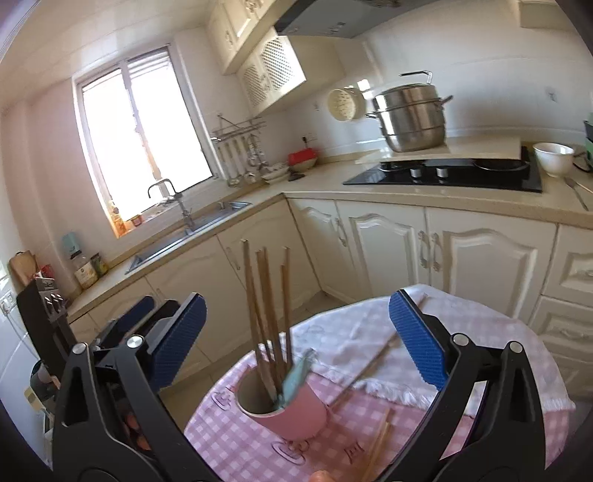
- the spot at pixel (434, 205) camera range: 55 cm
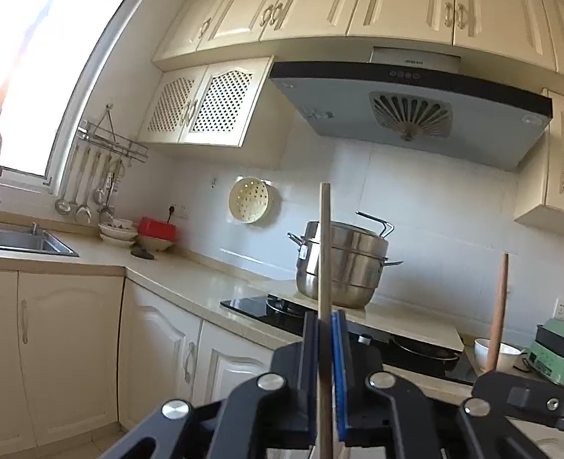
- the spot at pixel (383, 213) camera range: 121 cm
